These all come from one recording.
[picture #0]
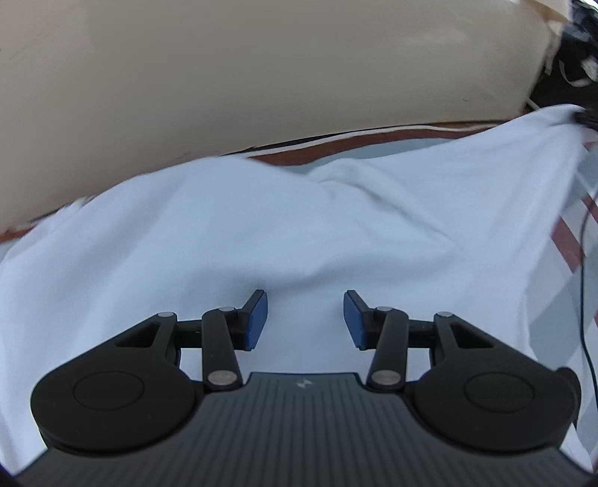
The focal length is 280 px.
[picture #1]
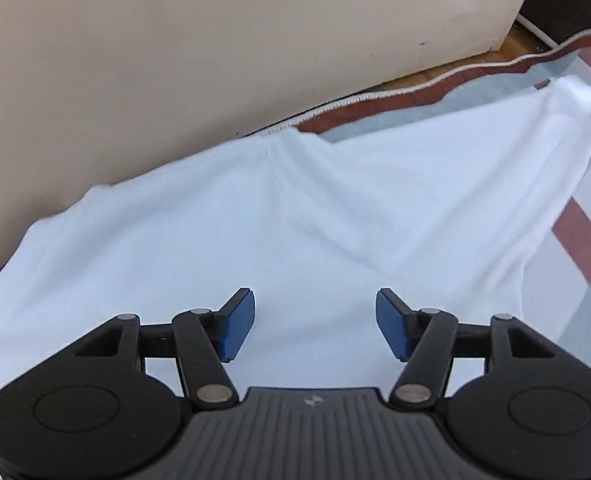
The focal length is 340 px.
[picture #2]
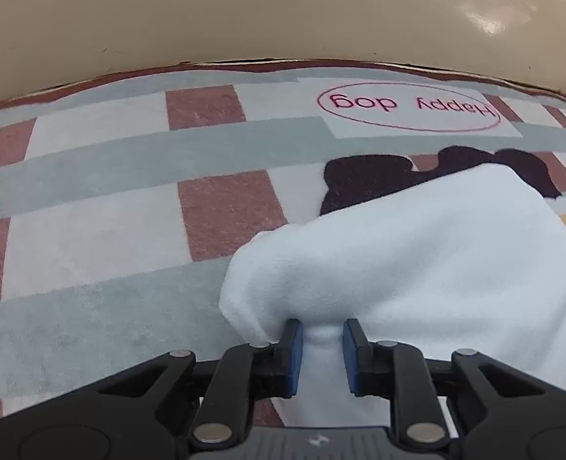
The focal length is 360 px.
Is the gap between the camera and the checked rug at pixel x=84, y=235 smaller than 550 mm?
yes
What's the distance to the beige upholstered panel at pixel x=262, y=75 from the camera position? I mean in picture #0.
216 mm
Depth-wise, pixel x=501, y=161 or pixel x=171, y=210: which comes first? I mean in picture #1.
pixel x=171, y=210
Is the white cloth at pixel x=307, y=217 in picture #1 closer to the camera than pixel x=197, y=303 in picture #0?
no
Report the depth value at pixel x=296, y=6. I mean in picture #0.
168 mm
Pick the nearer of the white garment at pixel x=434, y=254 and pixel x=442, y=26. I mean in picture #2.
the white garment at pixel x=434, y=254
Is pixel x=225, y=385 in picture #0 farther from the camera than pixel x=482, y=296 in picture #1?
no
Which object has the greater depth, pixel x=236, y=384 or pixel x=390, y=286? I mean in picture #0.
pixel x=390, y=286
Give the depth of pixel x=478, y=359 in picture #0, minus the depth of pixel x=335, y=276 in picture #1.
-107 mm
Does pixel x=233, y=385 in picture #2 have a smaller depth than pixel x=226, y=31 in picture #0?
yes
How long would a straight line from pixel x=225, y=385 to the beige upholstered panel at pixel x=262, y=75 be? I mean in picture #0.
245 mm
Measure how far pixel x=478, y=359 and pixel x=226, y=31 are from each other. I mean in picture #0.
257 mm
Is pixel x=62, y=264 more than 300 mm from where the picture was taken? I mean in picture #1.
no
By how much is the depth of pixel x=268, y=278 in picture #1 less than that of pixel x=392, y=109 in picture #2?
260 mm
